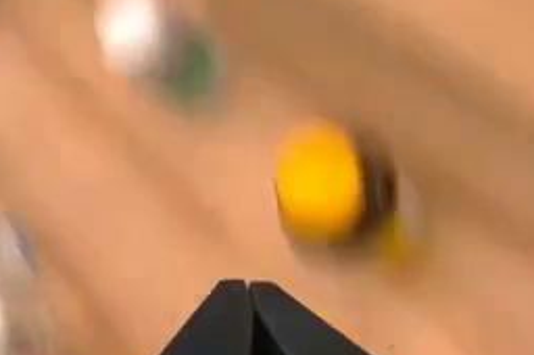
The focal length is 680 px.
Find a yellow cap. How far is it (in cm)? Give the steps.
Location: (322, 178)
Edge pixels: (276, 182), (361, 182)
Apparent size = 361 - 276 = 85 px
Physical size ≈ 4.7 cm
Distance = focal length × physical size / apparent size = 680 × 4.7 / 85 = 37.6 cm
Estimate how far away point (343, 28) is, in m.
0.51
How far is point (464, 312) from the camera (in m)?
0.43
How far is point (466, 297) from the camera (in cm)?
43.4
